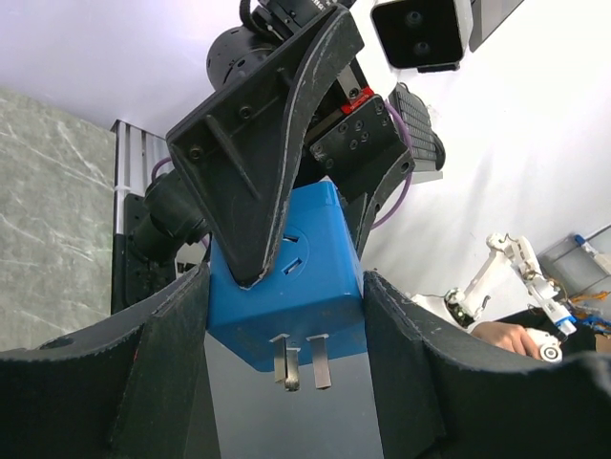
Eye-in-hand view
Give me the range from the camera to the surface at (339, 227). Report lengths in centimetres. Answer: 14.7
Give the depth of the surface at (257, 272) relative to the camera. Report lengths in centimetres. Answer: 13.4
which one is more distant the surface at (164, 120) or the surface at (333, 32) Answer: surface at (164, 120)
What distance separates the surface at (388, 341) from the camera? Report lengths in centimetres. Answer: 10.8
